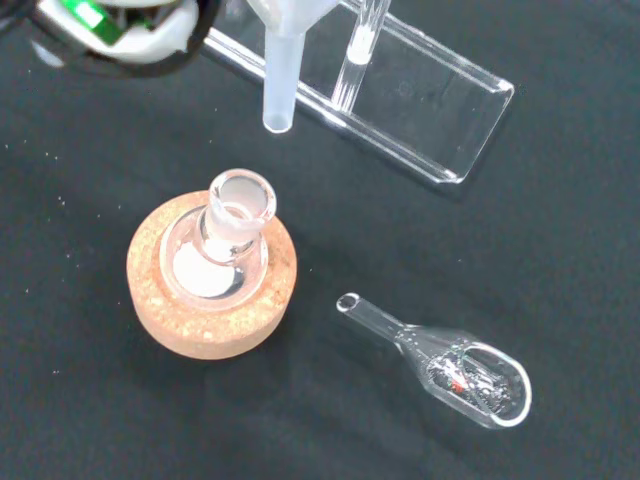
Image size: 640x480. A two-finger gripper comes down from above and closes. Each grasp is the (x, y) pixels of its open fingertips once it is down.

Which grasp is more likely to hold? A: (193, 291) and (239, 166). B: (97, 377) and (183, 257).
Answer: A

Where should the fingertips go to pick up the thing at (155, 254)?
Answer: [[156, 189], [317, 247]]

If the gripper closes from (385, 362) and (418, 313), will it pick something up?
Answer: Yes

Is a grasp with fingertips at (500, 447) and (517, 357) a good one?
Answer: Yes

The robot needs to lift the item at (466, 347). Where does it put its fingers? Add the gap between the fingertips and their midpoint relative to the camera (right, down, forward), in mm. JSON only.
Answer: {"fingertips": [[415, 409], [461, 315]], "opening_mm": 60, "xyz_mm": [60, 62, 317]}

